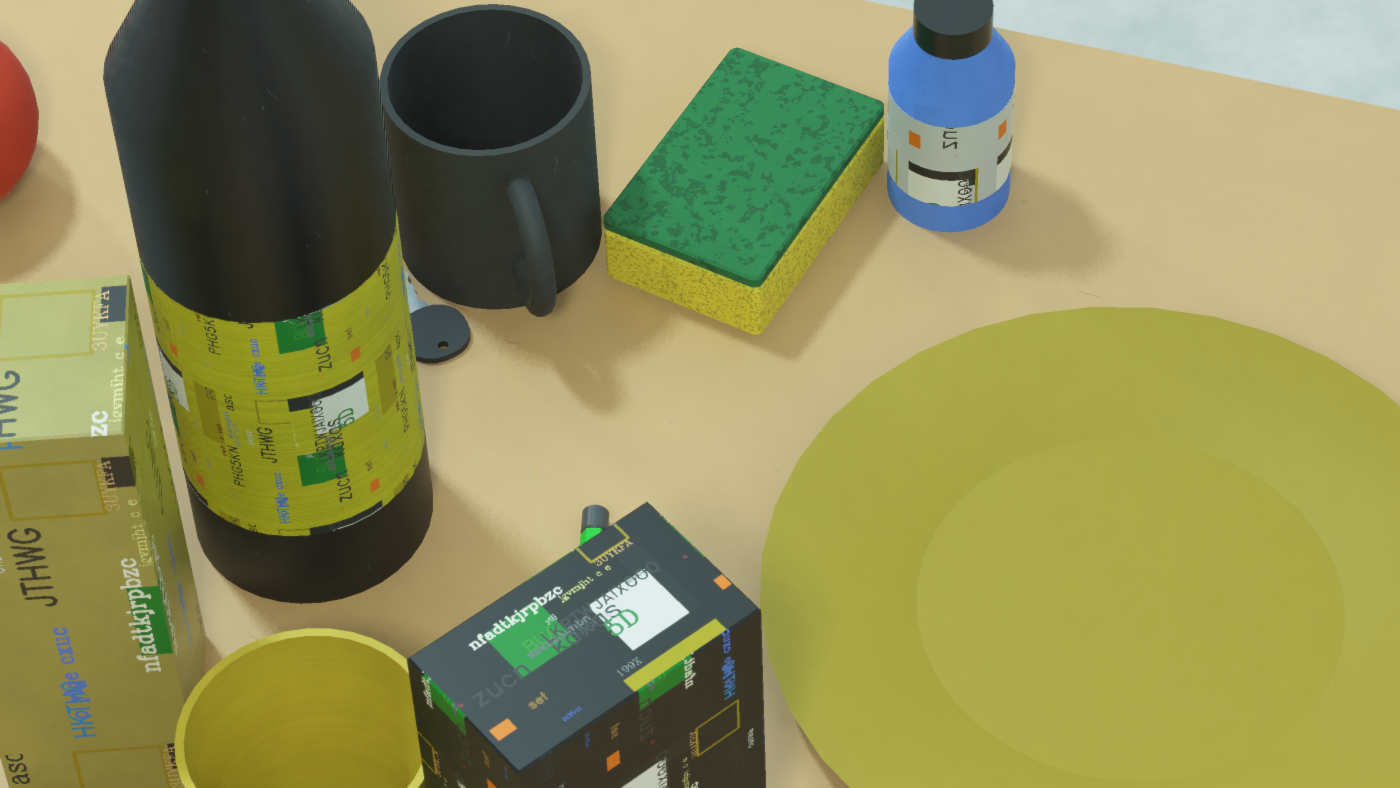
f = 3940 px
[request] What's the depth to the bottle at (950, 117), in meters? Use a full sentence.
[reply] The distance between the camera and the bottle at (950, 117) comes out to 1.48 metres.
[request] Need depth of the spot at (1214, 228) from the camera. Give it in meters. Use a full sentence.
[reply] From the lens, the spot at (1214, 228) is about 1.53 metres away.
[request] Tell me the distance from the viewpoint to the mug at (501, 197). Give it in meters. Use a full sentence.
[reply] From the viewpoint of this photo, the mug at (501, 197) is 1.46 metres away.
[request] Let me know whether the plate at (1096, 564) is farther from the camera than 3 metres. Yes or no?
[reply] No
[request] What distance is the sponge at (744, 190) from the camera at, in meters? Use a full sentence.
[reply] Along the camera's viewing axis, the sponge at (744, 190) is 1.50 metres out.
